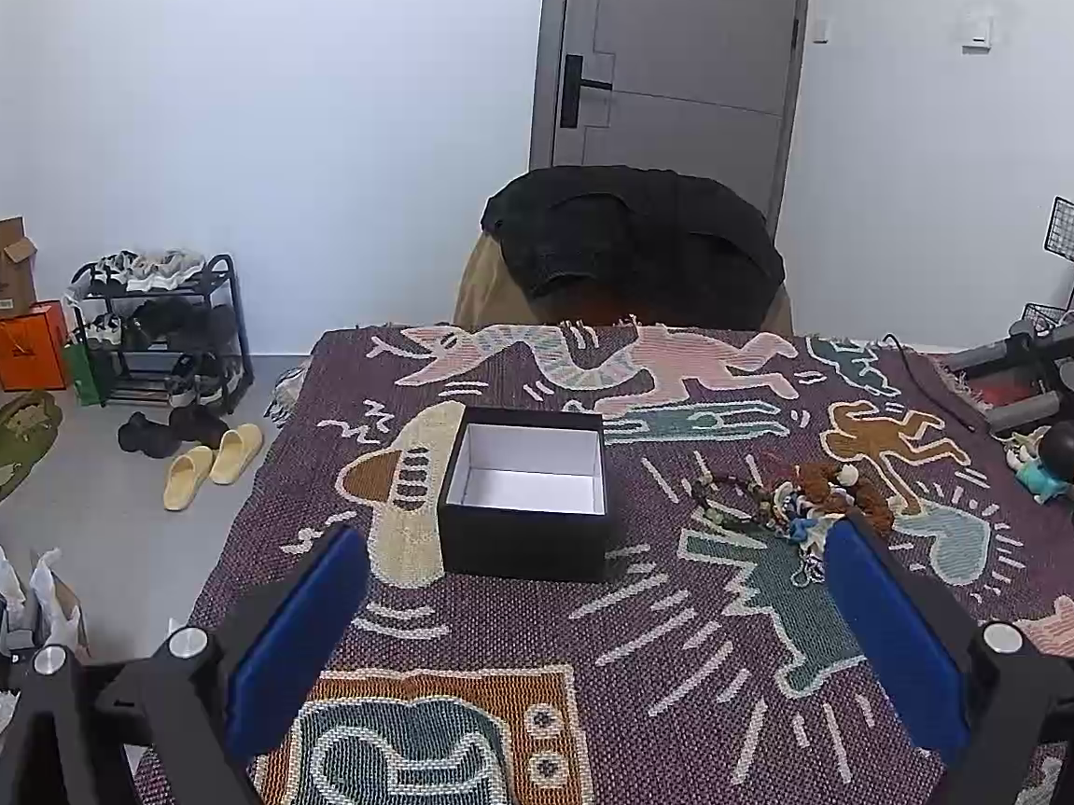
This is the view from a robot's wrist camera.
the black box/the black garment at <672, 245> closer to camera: The black box
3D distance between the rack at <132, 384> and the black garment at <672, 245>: 203.4 centimetres
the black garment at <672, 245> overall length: 48.2 centimetres
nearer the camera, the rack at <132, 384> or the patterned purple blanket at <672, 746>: The patterned purple blanket
